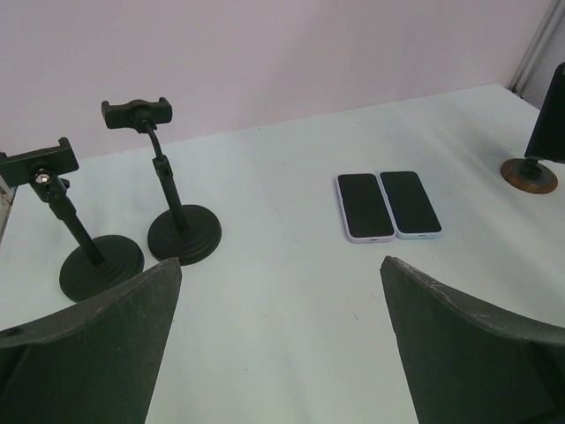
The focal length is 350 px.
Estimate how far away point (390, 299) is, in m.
0.14
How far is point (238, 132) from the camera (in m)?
0.72
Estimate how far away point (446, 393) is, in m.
0.09
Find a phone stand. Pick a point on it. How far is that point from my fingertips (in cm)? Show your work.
Where the fingertips would meet: at (281, 255), depth ≈ 14.9 cm
Phone stand: at (185, 233), depth ≈ 51.9 cm
Ahead = object depth - fingertip depth = 51.9 - 14.9 = 37.0 cm
Right of the fingertips ≈ -14.8 cm
Down from the fingertips ≈ 1.1 cm
Straight-line distance = √(ahead² + right² + down²) = √(37.0² + (-14.8)² + 1.1²) = 39.9 cm
